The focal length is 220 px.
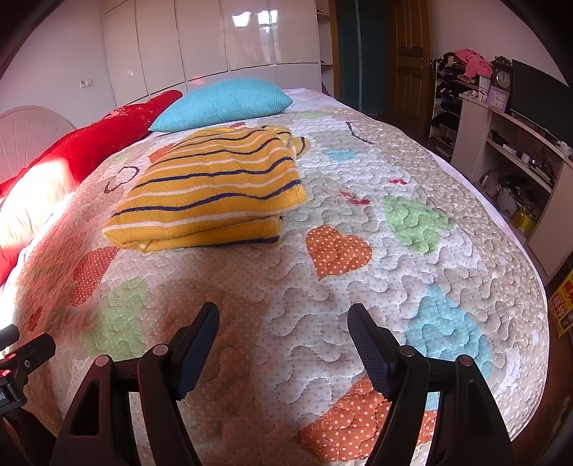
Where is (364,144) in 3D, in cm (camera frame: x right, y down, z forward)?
(14.5, -18.2, 34.3)

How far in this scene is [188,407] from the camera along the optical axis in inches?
4.10

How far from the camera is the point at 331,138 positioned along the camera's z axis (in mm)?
372

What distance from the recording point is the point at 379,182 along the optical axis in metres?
0.256

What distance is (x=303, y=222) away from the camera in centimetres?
21.5

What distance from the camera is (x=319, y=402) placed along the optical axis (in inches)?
4.19

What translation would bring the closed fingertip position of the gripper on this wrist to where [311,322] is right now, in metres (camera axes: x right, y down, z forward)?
(0.018, 0.014, 0.014)

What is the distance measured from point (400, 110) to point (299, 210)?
9.428 ft

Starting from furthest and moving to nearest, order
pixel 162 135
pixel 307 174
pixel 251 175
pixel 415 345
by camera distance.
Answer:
pixel 162 135 > pixel 307 174 > pixel 251 175 > pixel 415 345

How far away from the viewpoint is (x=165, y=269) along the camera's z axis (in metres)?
0.186

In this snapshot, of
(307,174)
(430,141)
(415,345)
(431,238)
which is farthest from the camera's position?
(430,141)

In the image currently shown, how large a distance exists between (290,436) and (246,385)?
0.142 feet

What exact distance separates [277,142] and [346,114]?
0.417 metres

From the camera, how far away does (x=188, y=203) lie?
196mm

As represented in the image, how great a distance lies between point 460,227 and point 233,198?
241 millimetres

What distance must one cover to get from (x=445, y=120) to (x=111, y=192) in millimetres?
2412

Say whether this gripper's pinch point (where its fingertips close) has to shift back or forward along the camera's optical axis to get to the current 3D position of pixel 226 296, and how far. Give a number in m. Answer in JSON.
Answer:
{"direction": "forward", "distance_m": 0.033}

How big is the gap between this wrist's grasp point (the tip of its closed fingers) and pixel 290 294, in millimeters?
30

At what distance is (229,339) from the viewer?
138 millimetres

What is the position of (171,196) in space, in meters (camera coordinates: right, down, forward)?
(-0.114, -0.053, 0.202)

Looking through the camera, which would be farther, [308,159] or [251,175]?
[308,159]

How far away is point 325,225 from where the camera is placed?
208 millimetres

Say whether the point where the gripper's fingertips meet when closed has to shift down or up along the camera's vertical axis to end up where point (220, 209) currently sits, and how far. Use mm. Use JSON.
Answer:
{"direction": "up", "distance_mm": 69}

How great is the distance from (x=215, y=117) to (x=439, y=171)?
0.577m

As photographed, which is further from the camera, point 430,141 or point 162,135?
point 430,141

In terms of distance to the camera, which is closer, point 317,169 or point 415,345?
point 415,345

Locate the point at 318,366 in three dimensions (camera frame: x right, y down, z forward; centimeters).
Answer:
(2.2, 7.4, 12.2)
